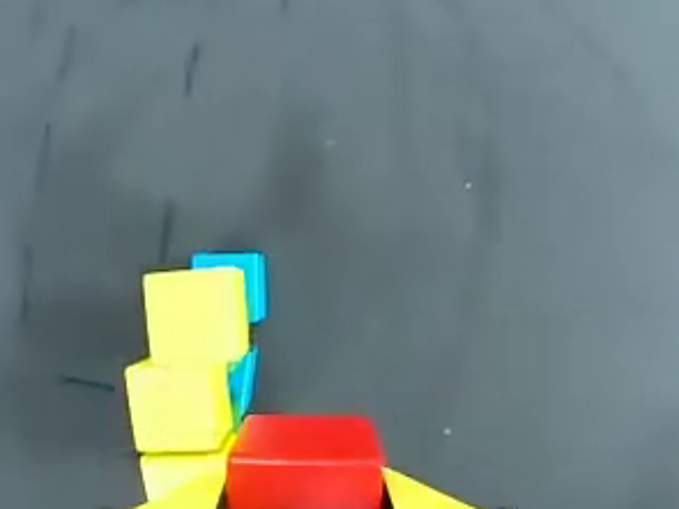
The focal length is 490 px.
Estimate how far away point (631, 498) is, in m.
0.238
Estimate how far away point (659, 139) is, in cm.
24.0
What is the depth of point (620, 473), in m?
0.239
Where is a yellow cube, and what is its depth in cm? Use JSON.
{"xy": [196, 305], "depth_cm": 15.5}
